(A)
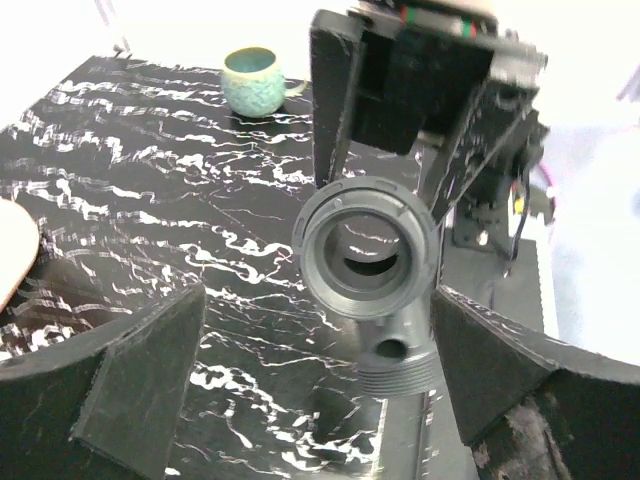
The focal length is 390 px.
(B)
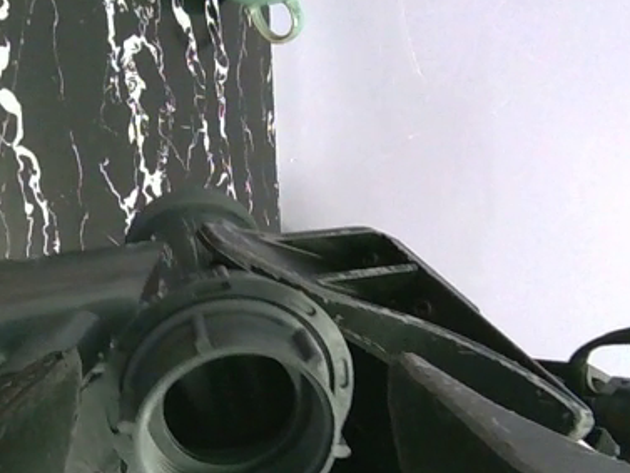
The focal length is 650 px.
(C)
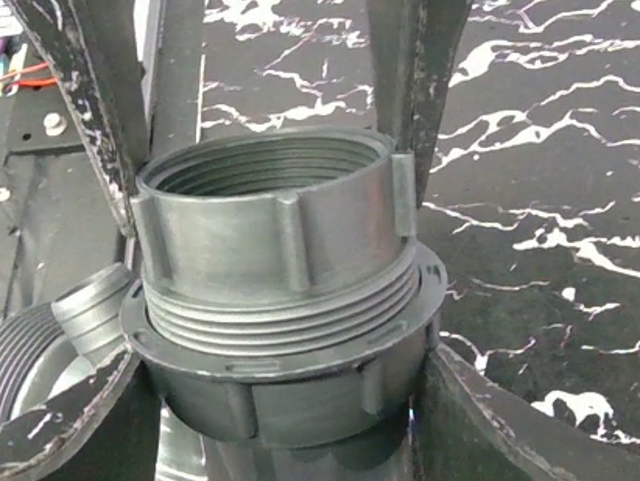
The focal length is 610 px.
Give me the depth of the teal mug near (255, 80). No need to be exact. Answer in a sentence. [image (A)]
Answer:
The camera is 603 millimetres from the teal mug near (255, 80).
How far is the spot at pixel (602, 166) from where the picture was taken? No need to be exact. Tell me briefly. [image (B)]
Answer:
701 millimetres, roughly.
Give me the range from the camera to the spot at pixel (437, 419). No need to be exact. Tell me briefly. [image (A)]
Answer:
Approximately 378 millimetres.
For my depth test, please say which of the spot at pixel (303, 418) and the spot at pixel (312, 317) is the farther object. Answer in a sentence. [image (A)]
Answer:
The more distant is the spot at pixel (312, 317).
